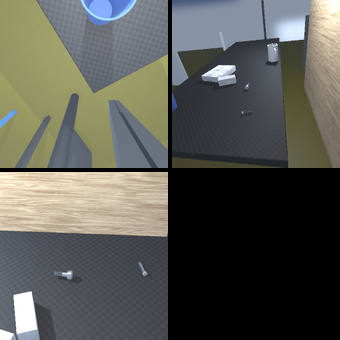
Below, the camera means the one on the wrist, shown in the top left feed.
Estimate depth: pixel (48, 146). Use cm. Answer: 138.2 centimeters
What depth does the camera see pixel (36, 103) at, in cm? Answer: 117.8 centimeters
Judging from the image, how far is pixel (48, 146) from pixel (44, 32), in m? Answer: 1.328 meters
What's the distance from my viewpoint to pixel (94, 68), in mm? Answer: 268 millimeters
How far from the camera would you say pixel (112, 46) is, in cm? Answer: 24.7 centimeters
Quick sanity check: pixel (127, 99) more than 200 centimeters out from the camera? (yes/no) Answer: no
